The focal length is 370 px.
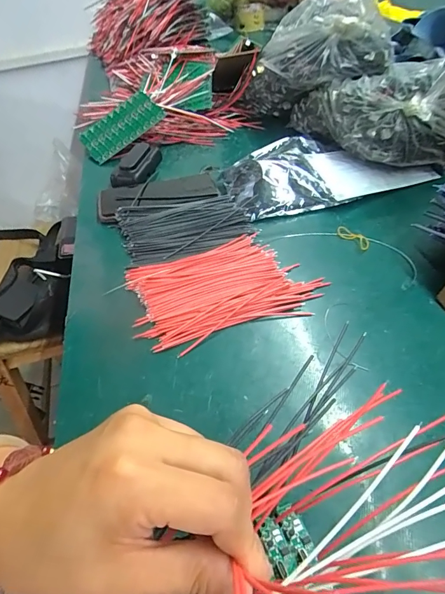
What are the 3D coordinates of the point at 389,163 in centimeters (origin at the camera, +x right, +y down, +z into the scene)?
(22.0, -17.6, 49.3)

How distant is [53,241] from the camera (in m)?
0.808

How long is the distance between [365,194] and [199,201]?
0.217m

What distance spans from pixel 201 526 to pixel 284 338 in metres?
0.227

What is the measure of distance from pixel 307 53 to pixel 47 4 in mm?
1011

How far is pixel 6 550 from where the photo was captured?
149 millimetres

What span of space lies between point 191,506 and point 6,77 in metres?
1.535

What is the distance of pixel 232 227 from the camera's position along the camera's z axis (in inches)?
18.14

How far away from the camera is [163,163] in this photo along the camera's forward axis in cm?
60.1

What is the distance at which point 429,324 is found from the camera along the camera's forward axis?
0.352 meters

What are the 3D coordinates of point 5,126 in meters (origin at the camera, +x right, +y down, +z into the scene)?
(-0.775, -0.607, 1.337)

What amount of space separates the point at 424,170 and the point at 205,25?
75.3 cm

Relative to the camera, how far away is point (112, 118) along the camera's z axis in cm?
64.6

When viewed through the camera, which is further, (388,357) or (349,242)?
(349,242)

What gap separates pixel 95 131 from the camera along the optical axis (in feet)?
2.099

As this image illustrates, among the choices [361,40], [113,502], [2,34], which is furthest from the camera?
[2,34]

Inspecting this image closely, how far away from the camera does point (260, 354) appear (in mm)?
341

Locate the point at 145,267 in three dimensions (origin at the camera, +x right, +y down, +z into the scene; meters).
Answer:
(-0.087, -0.033, 0.420)

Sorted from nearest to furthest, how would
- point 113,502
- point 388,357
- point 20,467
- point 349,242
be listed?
1. point 113,502
2. point 20,467
3. point 388,357
4. point 349,242

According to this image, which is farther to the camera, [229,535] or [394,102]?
[394,102]

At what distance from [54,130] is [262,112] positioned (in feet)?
3.246

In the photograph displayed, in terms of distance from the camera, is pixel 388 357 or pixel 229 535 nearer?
pixel 229 535

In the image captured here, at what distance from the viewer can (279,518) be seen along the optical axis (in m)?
0.228
